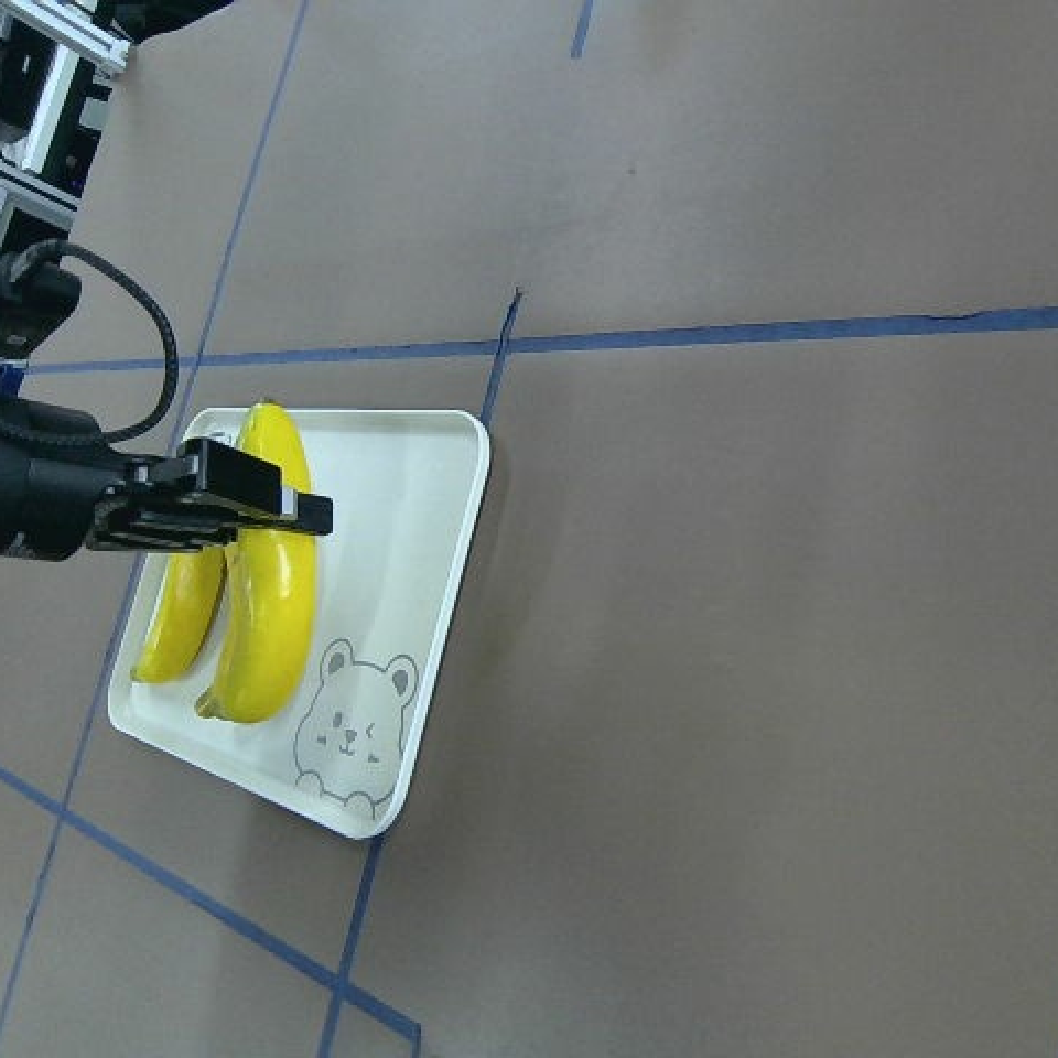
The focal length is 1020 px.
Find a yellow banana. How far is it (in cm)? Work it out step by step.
Location: (195, 578)
Endpoints: (157, 607), (209, 624)
Apparent span = sqrt((209 - 157)**2 + (624 - 607)**2) = 55 px
Physical span ~ 4.1 cm
Distance = focal length * physical span / apparent span = 1020 * 4.1 / 55 = 76.0 cm
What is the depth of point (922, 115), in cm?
50.2
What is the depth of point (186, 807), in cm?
73.7
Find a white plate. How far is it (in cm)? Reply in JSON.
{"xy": [400, 474], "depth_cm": 68.0}
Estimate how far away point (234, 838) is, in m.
0.693
